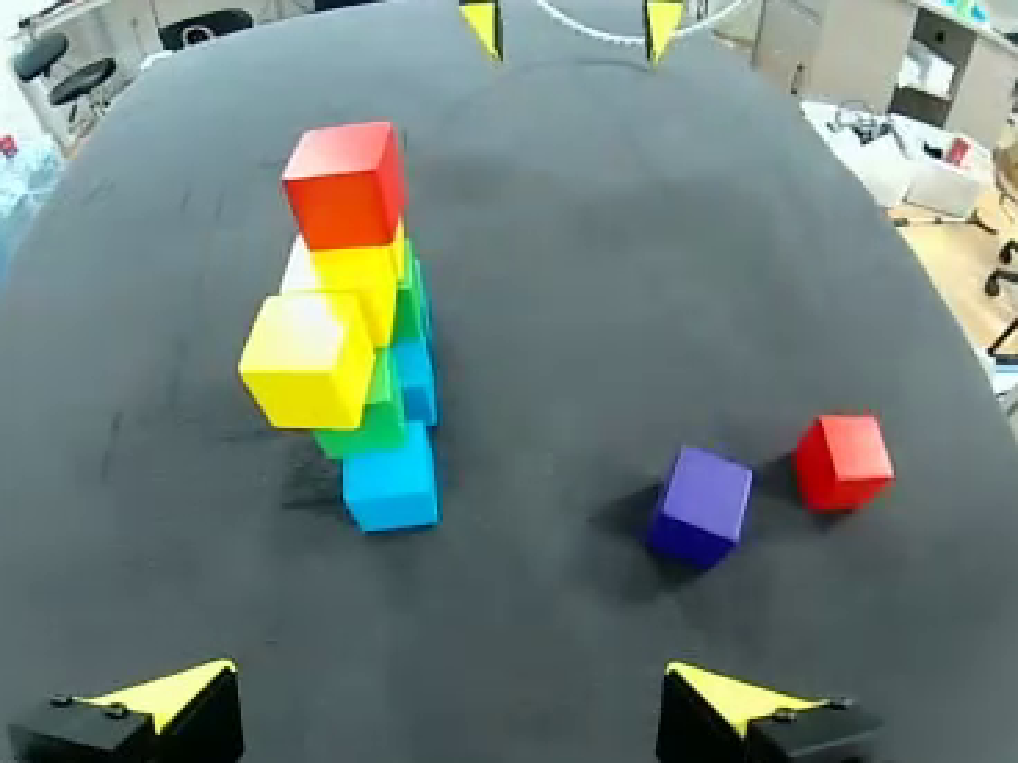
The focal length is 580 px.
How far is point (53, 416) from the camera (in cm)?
27.8
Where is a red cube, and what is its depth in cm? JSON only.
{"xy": [344, 172], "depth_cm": 15.2}
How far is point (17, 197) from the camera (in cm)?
129.5
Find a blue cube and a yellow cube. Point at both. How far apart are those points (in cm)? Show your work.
Blue cube: pixel (385, 487), depth ≈ 20.3 cm
Yellow cube: pixel (305, 358), depth ≈ 15.7 cm
Gap in the image plane ≈ 4.2 cm
Depth gap = 20.3 - 15.7 = 4.6 cm
Distance = √(gap in the image plane² + depth gap²) = √(4.2² + 4.6²) = 6.2 cm
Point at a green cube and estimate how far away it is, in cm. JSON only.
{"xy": [380, 432], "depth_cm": 19.9}
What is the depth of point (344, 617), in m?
0.21
